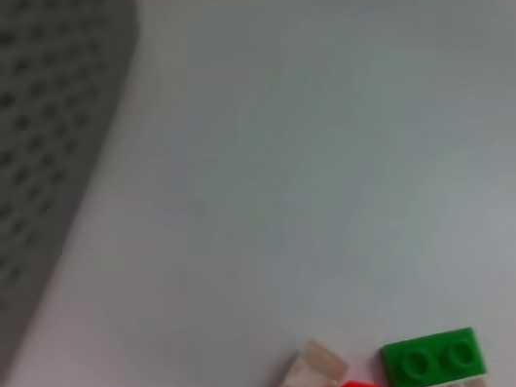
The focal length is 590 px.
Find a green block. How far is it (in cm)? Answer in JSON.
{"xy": [433, 360], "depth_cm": 18.9}
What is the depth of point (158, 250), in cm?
20.4
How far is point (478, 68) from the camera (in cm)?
25.1
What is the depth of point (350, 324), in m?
0.201
